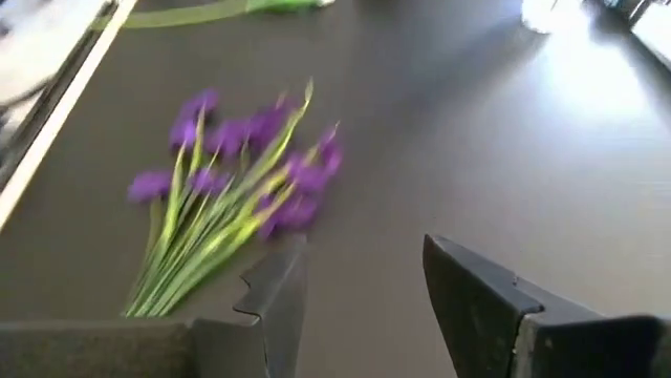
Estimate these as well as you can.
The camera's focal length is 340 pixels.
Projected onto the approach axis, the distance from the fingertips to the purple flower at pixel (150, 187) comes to 17.2 cm.
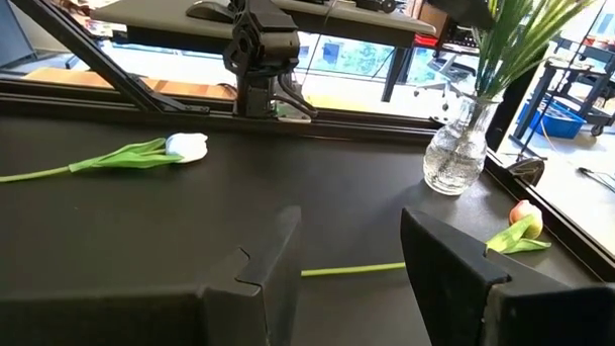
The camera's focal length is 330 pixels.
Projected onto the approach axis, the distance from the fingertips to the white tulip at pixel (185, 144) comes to 26.8 cm.
